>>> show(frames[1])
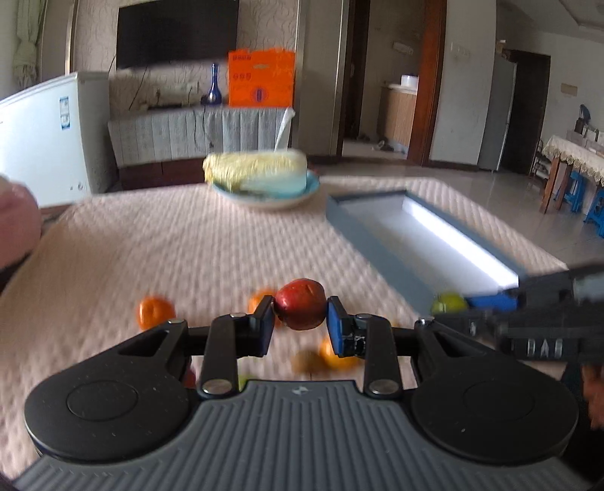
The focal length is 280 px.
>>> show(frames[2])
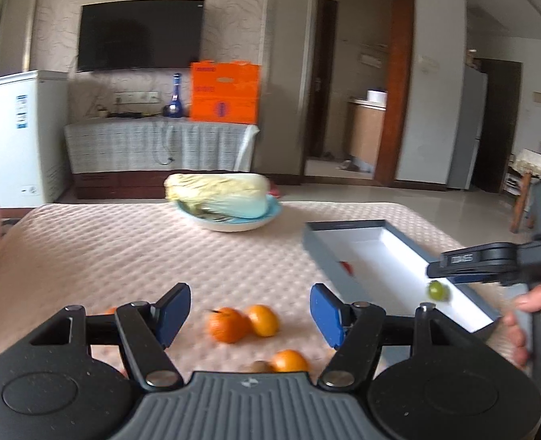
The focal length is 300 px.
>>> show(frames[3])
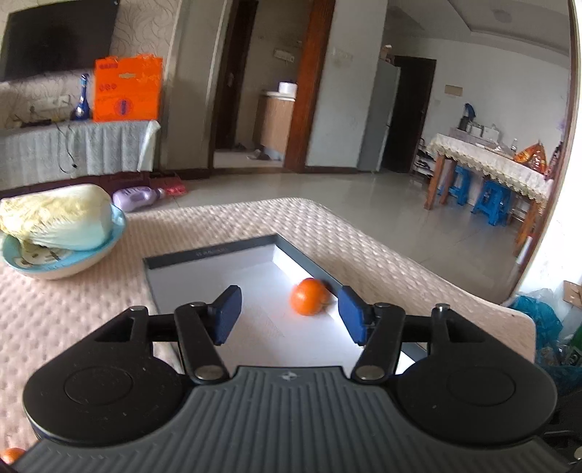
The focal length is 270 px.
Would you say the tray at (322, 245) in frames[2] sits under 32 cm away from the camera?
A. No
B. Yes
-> A
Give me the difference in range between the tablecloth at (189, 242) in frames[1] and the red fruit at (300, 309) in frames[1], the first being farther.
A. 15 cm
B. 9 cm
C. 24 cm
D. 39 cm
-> C
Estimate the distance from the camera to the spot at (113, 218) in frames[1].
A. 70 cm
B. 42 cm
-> B
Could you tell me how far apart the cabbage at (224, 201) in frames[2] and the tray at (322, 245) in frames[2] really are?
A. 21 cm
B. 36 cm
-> A
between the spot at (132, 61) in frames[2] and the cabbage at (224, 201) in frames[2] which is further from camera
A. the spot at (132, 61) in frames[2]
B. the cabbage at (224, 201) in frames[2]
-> A
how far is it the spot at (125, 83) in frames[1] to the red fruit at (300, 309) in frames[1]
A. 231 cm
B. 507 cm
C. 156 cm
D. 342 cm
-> A
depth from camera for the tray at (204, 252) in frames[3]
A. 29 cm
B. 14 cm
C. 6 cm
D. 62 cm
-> A
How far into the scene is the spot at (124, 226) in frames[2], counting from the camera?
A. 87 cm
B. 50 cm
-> B
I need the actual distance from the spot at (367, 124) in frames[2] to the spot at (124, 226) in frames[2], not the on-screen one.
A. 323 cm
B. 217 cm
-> A
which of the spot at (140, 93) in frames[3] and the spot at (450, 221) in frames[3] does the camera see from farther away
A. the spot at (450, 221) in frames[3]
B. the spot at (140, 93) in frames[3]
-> A
